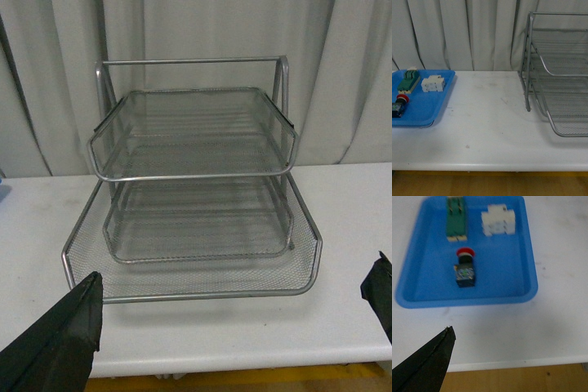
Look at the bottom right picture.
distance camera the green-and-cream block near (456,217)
425 millimetres
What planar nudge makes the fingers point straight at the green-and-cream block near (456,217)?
131 millimetres left; 0 millimetres up
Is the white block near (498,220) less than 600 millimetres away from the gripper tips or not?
Yes
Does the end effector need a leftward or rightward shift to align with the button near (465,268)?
Left
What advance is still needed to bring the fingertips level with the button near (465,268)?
244 millimetres
